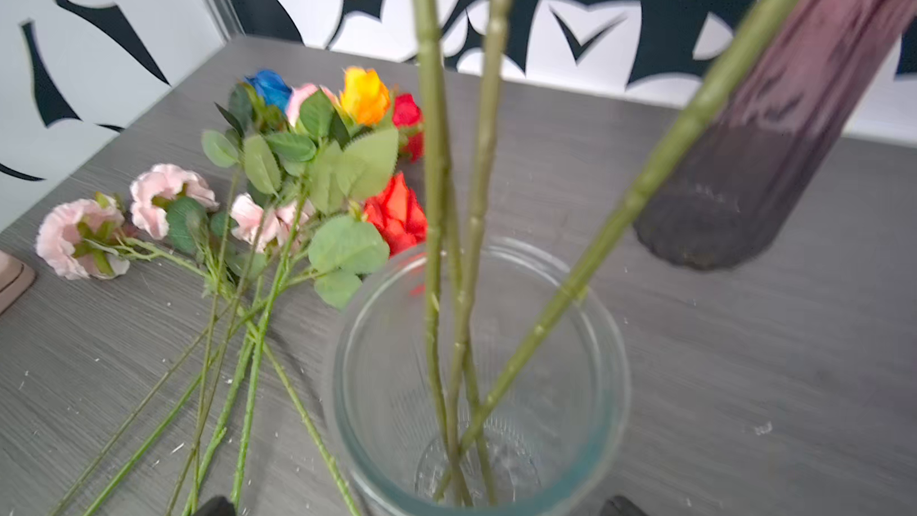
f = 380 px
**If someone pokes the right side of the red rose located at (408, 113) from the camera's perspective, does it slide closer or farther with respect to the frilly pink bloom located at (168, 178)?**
closer

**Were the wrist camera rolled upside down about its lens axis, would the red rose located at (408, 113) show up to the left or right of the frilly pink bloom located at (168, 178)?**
left

